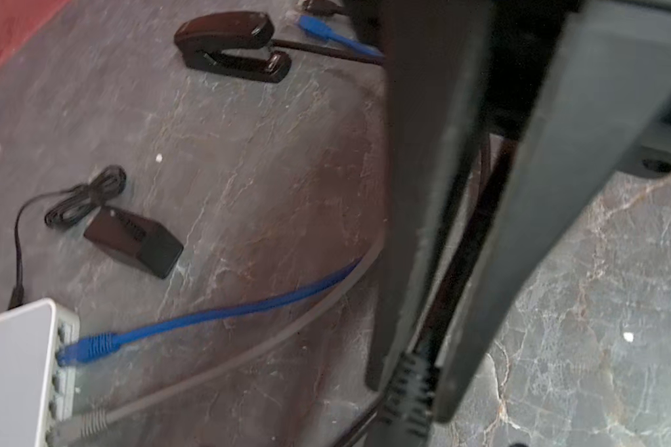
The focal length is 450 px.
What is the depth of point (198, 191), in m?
0.337
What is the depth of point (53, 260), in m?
0.331
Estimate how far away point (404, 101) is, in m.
0.087
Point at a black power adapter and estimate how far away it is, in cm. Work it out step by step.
Position in the image: (132, 239)
Opposite edges: (93, 219), (176, 261)
Size in the image = sqrt((176 - 93)^2 + (261 - 219)^2) = 93 px
Actual size ≈ 5.8 cm
Depth = focal length * actual size / size in the image = 450 * 5.8 / 93 = 28.1 cm
